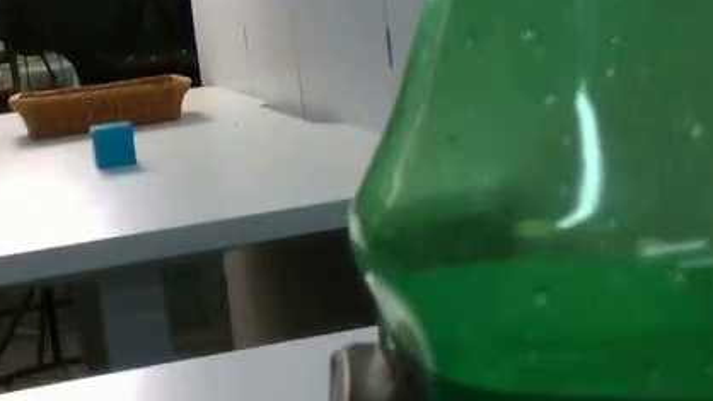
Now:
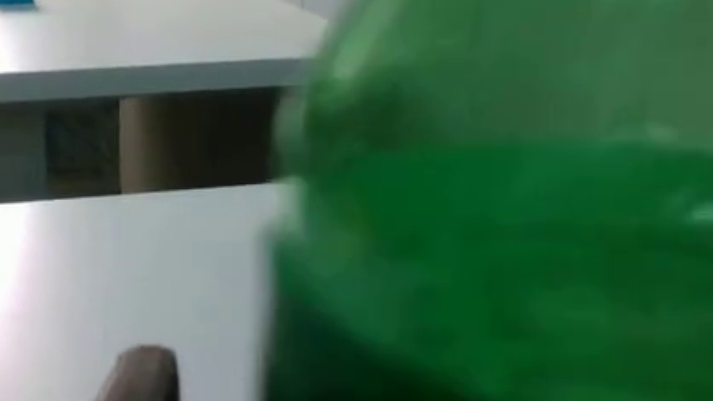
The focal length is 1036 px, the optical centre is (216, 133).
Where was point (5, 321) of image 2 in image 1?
out of view
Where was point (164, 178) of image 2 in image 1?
[276, 325]
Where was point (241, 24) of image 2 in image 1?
[339, 161]
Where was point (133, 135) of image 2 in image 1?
[240, 281]
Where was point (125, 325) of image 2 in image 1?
out of view
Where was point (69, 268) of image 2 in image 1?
out of view
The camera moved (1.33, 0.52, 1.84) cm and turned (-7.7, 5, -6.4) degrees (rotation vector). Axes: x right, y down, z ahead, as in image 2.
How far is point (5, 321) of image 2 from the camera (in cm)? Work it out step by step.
In image 1: out of view, so can't triangulate
Depth ≈ 42.3 cm
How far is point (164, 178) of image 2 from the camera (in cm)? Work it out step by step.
In image 1: (276, 325)
Lens distortion: small
Corrected for the turn = (276, 325) rotated by (7.7, -5, 6.4) degrees = (172, 184)
Shift in x = 172 - 164 = 8 px, too small to triangulate
Depth ≈ 159.9 cm
